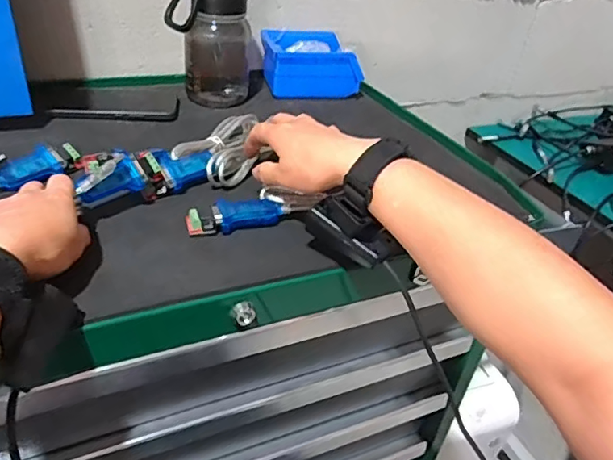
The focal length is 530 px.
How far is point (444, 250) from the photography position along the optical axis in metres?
0.35

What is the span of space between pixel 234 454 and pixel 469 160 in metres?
0.45

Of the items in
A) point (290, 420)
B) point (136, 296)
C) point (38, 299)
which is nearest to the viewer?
point (38, 299)

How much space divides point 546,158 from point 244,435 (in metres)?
0.80

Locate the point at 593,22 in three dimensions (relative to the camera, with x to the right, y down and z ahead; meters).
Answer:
(0.612, -0.444, 1.149)

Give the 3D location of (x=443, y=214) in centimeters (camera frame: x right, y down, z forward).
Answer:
(9.2, -1.1, 35.7)

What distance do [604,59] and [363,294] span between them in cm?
107.1

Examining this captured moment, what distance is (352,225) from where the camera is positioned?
1.360ft

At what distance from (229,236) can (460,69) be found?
0.78 m

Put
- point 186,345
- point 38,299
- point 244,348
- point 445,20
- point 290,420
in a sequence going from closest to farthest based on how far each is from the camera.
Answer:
point 38,299
point 186,345
point 244,348
point 290,420
point 445,20

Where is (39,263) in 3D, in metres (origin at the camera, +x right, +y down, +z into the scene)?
(-0.171, 0.021, 0.329)

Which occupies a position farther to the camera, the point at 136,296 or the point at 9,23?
the point at 9,23

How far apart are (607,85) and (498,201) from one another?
2.888 ft

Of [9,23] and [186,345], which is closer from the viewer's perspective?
[186,345]

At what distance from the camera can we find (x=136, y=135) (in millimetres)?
632

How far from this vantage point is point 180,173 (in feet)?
1.72

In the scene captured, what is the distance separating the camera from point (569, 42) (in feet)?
3.72

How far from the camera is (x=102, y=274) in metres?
0.41

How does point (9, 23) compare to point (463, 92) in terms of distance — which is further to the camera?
point (463, 92)

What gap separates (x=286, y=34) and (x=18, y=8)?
1.226 ft

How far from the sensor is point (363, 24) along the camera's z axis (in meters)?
0.88

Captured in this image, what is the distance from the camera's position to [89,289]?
0.40 metres

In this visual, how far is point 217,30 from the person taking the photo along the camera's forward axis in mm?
688
